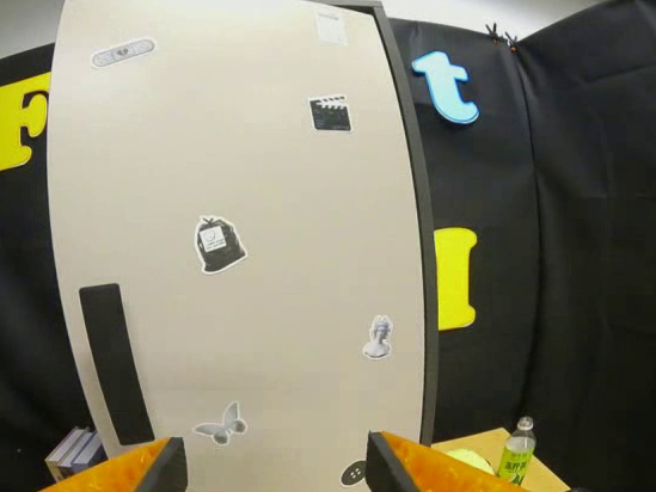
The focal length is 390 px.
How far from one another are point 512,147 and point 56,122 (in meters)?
1.031

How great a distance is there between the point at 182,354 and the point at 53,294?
2.045 feet

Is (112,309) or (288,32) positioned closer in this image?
(112,309)

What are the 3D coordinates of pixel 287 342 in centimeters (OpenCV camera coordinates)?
(-3.2, 8.9, 30.6)

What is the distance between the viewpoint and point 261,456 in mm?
291

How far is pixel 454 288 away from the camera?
3.077 ft

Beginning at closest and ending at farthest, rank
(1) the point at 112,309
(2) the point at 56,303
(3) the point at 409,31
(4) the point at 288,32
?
(1) the point at 112,309 < (4) the point at 288,32 < (2) the point at 56,303 < (3) the point at 409,31

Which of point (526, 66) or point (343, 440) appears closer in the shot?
point (343, 440)

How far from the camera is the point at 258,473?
290 millimetres

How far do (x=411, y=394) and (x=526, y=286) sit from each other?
753mm

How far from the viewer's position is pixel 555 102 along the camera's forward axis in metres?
0.869

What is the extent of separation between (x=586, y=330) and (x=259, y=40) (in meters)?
1.007

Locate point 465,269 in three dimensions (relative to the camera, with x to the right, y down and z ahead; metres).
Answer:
(0.346, 0.060, 0.941)

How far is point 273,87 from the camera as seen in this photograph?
1.008 ft

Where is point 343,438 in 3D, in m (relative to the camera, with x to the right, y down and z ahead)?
(0.021, 0.210, 0.334)

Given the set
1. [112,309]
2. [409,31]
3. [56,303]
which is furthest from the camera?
[409,31]

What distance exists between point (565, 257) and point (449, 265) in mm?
336

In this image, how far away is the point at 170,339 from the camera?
10.18 inches

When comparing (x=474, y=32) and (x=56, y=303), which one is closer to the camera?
(x=56, y=303)

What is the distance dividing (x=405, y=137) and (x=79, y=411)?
2.883 ft

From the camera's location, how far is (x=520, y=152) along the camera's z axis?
960mm

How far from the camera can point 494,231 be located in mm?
951

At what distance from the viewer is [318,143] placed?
0.326 metres
